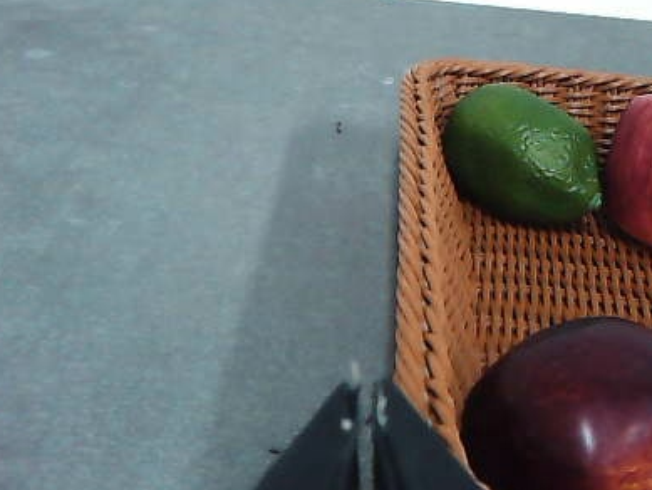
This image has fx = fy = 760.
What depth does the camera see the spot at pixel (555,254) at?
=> 34.9 cm
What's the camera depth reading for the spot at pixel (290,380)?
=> 29.1 cm
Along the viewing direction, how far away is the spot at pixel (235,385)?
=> 28.7 cm
